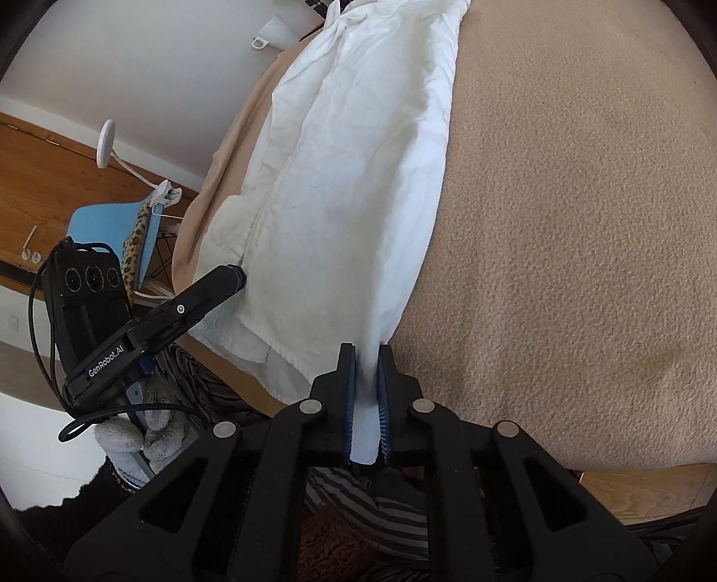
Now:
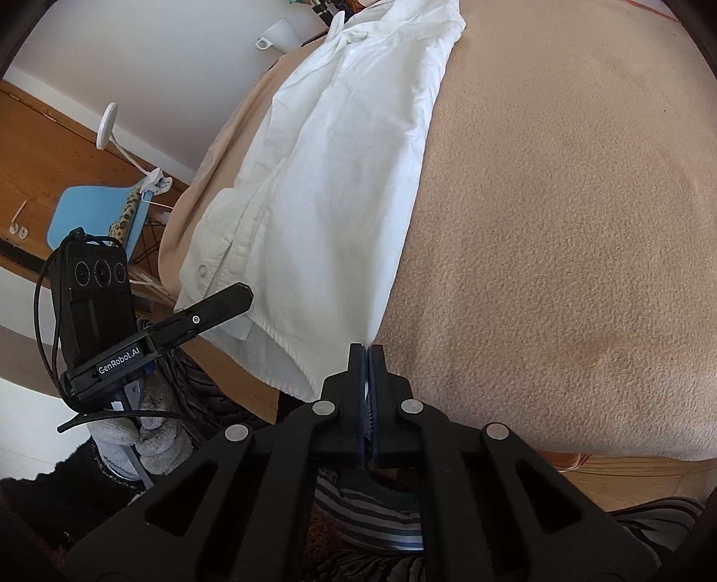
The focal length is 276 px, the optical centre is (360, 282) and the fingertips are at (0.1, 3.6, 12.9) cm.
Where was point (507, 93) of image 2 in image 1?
[534, 66]
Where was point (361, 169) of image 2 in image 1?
[371, 162]
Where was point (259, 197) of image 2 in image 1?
[266, 202]
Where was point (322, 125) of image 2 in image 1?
[325, 114]
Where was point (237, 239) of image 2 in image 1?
[248, 252]
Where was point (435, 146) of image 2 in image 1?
[463, 129]
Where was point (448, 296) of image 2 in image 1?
[498, 311]
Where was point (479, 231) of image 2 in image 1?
[528, 229]
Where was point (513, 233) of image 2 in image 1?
[568, 229]
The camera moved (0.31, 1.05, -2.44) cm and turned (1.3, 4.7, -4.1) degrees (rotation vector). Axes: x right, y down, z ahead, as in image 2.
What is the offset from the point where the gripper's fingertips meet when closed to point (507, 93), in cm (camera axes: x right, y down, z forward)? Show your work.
Same point in image 1: (534, 66)
Lens distortion: too large to triangulate
Estimated depth ≈ 13.4 cm
Right of the camera ≈ 9.9 cm
Down from the camera ≈ -12.7 cm
Offset = (right, down, depth) − fingertips = (9.9, -12.7, 13.4) − (0.1, 3.6, 12.9) = (9.8, -16.3, 0.5) cm
Between the fingers? no
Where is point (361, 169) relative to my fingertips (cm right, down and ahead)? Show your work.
Same point in image 1: (371, 162)
Lens distortion: small
With the camera's turn undone = (371, 162) rotated by (-1.3, -4.7, 4.1) degrees = (357, 170)
Disparity in x = 357 − 361 = -4 px, too small to triangulate
Estimated depth ≈ 17.0 cm
Right of the camera ≈ 0.1 cm
Down from the camera ≈ -7.3 cm
Offset = (right, down, depth) − fingertips = (0.1, -7.3, 17.0) − (0.1, 3.6, 12.9) = (0.0, -10.9, 4.1) cm
Between the fingers? no
